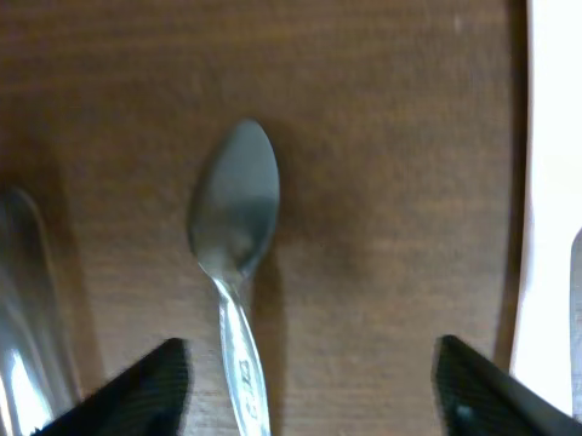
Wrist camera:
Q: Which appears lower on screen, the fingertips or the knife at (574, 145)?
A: The fingertips.
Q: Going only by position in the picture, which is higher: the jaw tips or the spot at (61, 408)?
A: The jaw tips.
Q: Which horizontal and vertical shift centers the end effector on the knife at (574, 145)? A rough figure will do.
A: Right by 7 cm, up by 4 cm.
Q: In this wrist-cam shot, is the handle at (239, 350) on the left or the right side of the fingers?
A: Left.
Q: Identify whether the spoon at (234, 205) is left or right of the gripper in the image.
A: Left.
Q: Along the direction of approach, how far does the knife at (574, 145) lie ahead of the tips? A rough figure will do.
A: 3 cm.
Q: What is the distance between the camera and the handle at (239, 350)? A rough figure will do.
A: 13 cm.
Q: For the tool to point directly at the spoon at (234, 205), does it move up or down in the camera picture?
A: Up.
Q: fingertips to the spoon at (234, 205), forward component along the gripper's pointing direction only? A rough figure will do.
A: 4 cm.
